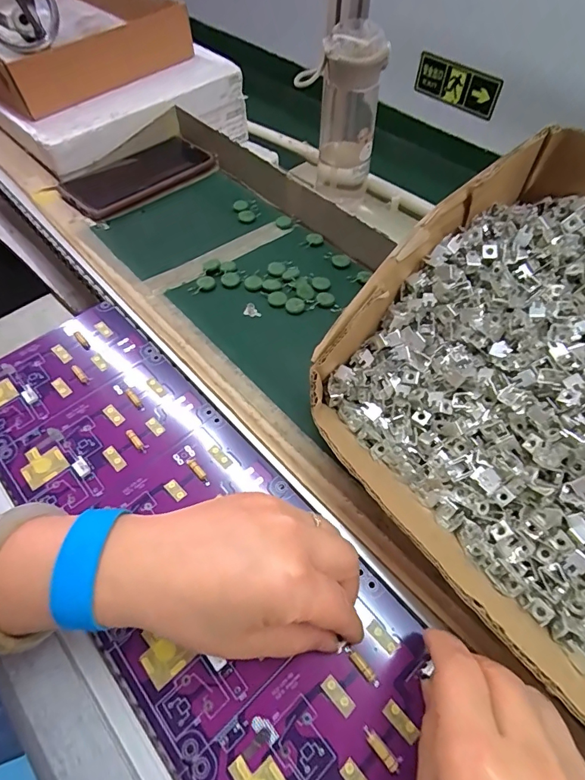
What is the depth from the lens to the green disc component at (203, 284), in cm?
38.7
